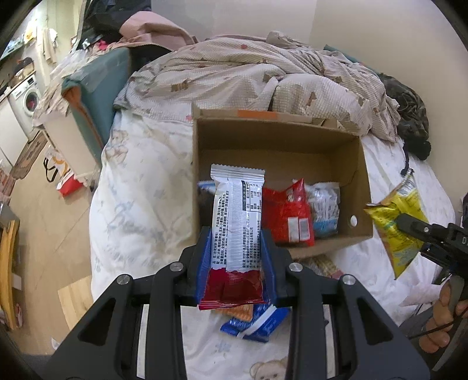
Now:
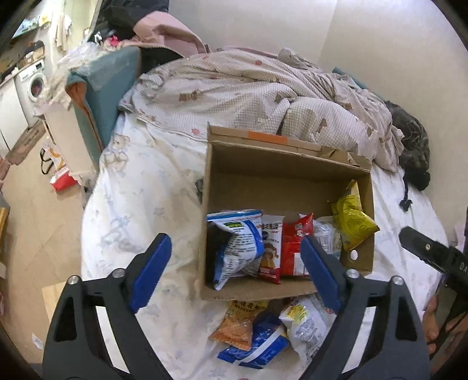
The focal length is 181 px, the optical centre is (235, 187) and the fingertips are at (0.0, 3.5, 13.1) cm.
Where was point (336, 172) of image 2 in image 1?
[325, 138]
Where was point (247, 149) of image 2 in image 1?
[231, 121]
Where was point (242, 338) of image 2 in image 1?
[243, 308]
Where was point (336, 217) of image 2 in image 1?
[331, 183]
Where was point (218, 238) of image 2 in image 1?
[208, 205]
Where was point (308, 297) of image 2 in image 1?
[306, 264]
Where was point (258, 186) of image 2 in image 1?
[249, 157]
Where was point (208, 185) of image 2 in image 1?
[196, 158]
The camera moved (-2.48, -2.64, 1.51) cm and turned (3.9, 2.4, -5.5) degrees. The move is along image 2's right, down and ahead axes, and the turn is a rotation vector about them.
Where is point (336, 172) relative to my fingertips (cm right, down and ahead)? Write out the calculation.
In image 1: (325, 138)
Lens distortion: too large to triangulate
Depth ≈ 27.7 cm
Right of the camera ≈ 17.6 cm
Down from the camera ≈ -2.6 cm
Offset = (right, down, depth) − fingertips = (17.6, -2.6, 27.7) − (0.0, 3.5, 13.1) = (17.6, -6.1, 14.6) cm
Would closing now pinch that exact spot? no
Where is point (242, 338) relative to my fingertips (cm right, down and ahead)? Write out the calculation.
In image 1: (243, 308)
Lens distortion: too large to triangulate
Depth ≈ 18.0 cm
Right of the camera ≈ 1.0 cm
Down from the camera ≈ 20.5 cm
Offset = (right, down, depth) − fingertips = (1.0, 20.5, 18.0) − (0.0, 3.5, 13.1) = (1.0, 17.0, 4.9) cm
Would closing now pinch that exact spot? no
